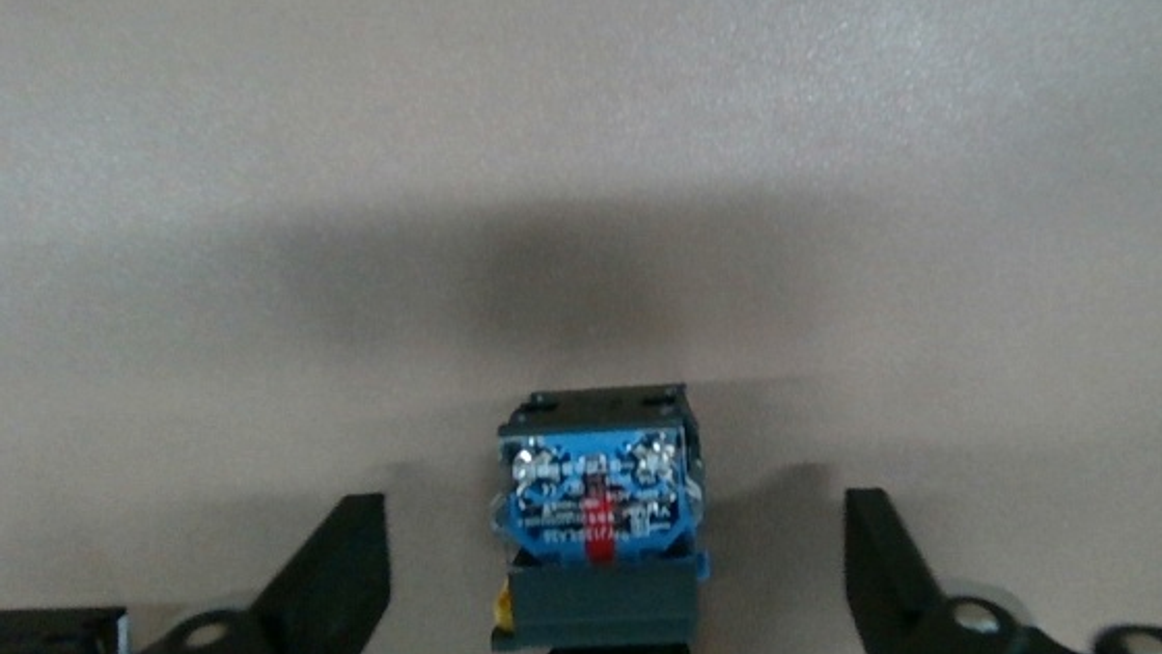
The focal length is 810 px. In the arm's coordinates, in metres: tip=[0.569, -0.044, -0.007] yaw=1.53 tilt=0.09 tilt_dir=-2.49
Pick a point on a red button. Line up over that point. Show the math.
Red button: at (600, 532)
Going straight down, the gripper lands at: (615, 507)
Offset right in the picture ≈ 0.000 m
Offset up in the picture ≈ 0.006 m, ignoring height (the point only appears below the landing spot because of the viewpoint)
Picture right, in the arm's axes = (cos(yaw), sin(yaw)) = (cos(1.53), sin(1.53)) = (0.041, 0.999)
Picture up, in the arm's axes = (-sin(yaw), cos(yaw)) = (-0.999, 0.041)
Move = offset right * picture right + offset up * picture up = 0.000 * (0.041, 0.999) + 0.006 * (-0.999, 0.041) = (-0.006, 0.000) m
Goal = tip + move = (0.569, -0.044) + (-0.006, 0.000) = (0.563, -0.044) m
Length of the move = sqrt((-0.006)^2 + 0.000^2) = 0.006 m
Lined up before moving (within 0.02 m)? 0.006 < 0.02, so yes
